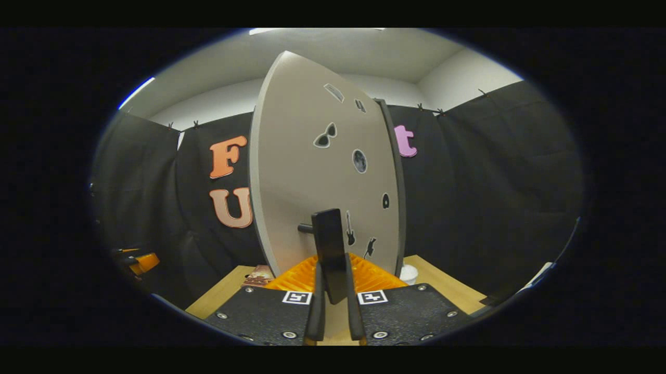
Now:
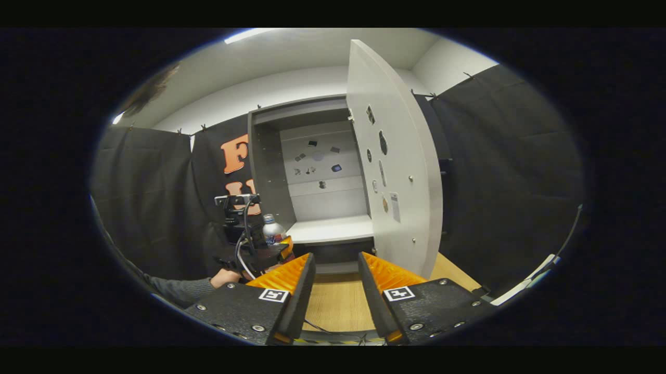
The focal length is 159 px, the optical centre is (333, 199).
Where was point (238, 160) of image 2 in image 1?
[227, 164]
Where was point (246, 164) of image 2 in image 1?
[239, 169]
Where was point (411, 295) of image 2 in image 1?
on the gripper
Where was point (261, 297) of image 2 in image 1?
on the gripper
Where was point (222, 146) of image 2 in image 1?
[212, 147]
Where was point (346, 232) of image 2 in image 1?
hidden
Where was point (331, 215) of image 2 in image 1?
hidden
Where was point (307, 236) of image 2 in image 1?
hidden
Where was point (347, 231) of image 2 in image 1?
hidden
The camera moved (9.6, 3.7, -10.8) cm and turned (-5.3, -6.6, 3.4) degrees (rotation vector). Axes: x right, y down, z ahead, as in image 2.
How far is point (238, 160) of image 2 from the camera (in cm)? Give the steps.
Same point in image 1: (227, 164)
Lens distortion: too large to triangulate
Estimated depth ~ 97.2 cm
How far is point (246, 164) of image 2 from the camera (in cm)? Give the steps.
Same point in image 1: (239, 169)
Lens distortion: too large to triangulate
Estimated depth ~ 99.2 cm
